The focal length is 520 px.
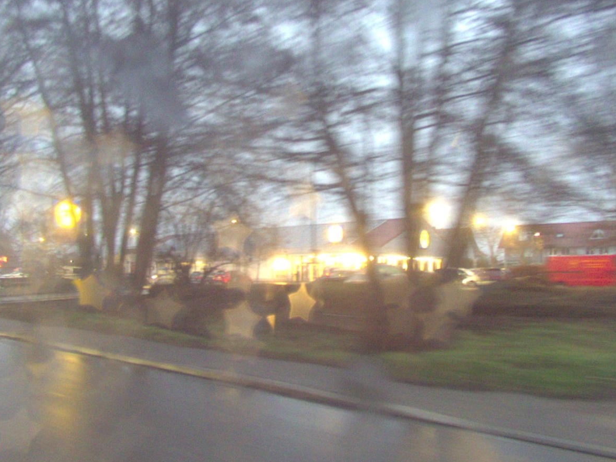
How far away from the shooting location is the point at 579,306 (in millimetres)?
11800

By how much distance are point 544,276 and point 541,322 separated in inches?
311

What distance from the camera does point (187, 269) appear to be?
25605 mm

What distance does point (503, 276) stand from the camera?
51.1 ft

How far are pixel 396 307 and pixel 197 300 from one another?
12784 mm

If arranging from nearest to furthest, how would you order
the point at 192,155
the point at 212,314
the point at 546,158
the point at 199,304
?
the point at 546,158 → the point at 192,155 → the point at 212,314 → the point at 199,304

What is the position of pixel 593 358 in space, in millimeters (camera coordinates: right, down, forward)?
(3705, 1630, 6995)

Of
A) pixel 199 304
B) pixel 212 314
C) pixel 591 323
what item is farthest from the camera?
pixel 199 304

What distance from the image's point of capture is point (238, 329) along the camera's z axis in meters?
17.0

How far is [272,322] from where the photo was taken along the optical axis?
17237 mm

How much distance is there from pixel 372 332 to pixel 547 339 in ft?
12.3

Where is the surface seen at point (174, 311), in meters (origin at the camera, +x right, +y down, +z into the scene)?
(-5.75, 3.35, 22.06)

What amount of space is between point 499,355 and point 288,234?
1671cm

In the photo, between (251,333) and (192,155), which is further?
(251,333)

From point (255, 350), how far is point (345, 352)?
2.91m

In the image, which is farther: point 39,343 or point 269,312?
point 269,312

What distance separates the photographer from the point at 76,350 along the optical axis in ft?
33.6

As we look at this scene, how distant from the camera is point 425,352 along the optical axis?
1079cm

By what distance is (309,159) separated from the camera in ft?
38.3

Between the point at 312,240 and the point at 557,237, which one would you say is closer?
the point at 557,237

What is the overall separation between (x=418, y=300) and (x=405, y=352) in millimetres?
1146

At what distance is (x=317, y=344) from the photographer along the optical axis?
13591 mm

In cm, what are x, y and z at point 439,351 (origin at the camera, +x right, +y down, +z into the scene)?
(265, 238, 1070)
